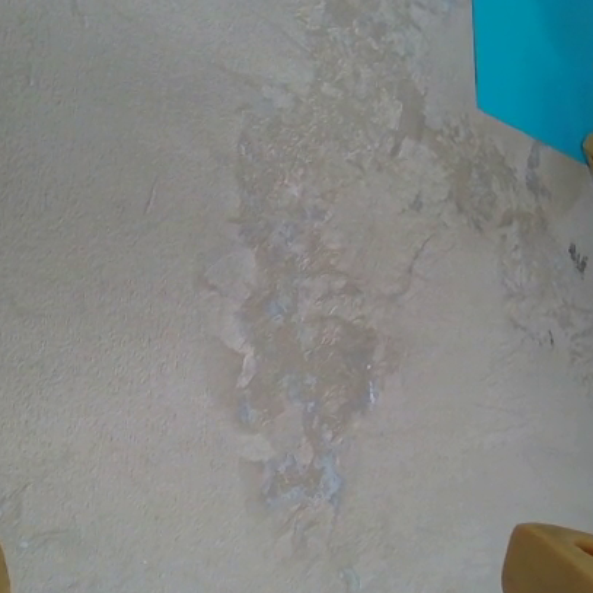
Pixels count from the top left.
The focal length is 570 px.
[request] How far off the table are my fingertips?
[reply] 0.084m.
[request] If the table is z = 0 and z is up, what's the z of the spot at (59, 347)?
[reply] 0.000m.
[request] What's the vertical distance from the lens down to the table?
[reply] 0.158m.
